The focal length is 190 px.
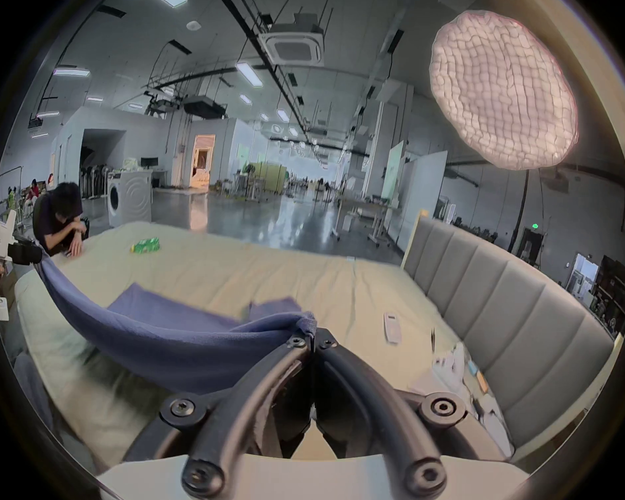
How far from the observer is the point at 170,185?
5601 mm

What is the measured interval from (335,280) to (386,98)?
4.986 m

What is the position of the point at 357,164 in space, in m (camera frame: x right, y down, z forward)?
(1.728, -3.283, 6.609)

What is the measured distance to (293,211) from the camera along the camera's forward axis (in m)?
4.740

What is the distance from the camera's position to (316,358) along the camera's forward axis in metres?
0.086

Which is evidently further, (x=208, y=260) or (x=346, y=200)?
(x=346, y=200)

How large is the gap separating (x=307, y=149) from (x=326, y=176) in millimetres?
1347

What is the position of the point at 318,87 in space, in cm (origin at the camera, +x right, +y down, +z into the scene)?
(22.0, -582.6, 509.7)

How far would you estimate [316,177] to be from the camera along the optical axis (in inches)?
275.75

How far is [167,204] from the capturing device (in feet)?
12.225

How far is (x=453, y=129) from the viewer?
4.826 m

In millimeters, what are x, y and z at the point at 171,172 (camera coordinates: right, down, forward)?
(-5342, -2927, 5430)

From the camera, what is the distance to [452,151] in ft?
18.280

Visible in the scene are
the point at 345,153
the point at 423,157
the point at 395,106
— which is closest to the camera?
the point at 423,157

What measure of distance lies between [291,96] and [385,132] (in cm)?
369.3

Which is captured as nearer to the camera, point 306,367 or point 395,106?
point 306,367

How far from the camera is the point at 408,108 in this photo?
4438 millimetres

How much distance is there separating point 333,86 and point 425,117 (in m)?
3.452

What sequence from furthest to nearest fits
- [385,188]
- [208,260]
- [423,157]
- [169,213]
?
1. [385,188]
2. [169,213]
3. [423,157]
4. [208,260]

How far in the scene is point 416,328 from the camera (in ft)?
1.795

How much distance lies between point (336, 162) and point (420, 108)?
12.664ft

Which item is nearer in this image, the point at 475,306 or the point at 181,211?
the point at 475,306

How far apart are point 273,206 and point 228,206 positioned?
1.232 m
